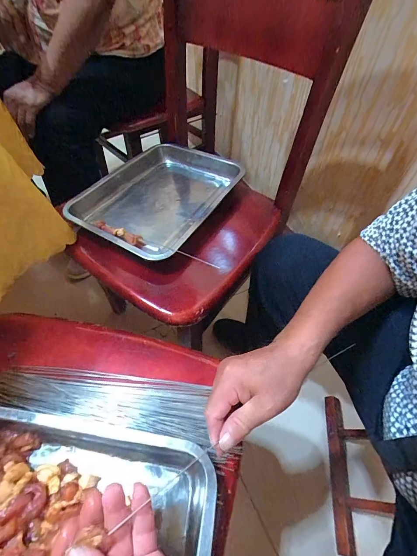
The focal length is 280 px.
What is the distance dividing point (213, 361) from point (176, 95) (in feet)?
2.705

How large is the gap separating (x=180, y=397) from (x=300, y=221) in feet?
2.767

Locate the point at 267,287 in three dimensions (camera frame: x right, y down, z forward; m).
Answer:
(0.109, 0.017, 0.525)

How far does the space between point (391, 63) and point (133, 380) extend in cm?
80.7

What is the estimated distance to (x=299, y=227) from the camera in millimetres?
1048

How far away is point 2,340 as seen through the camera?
42.3 centimetres

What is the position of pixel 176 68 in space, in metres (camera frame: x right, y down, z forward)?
(-0.084, -0.547, 0.737)

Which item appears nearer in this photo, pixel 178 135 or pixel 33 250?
pixel 33 250

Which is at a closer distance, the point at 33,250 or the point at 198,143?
the point at 33,250

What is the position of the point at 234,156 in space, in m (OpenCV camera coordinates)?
(0.127, -0.585, 1.357)

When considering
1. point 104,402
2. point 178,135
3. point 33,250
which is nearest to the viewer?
point 104,402

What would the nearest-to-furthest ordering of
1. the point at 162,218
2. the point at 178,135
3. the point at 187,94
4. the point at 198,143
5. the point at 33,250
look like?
the point at 33,250
the point at 162,218
the point at 187,94
the point at 178,135
the point at 198,143

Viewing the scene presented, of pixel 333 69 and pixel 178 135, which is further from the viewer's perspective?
pixel 178 135

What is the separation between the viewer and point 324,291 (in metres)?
0.346

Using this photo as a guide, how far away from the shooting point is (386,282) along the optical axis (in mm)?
360

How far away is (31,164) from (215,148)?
91.7cm

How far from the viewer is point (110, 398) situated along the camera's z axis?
1.226 feet

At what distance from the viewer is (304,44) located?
45.3cm

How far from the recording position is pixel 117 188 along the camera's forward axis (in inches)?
25.64

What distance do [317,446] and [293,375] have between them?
1.894 ft

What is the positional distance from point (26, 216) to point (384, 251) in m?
0.531

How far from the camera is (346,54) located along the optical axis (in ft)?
1.514

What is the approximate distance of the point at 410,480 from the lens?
12.32 inches
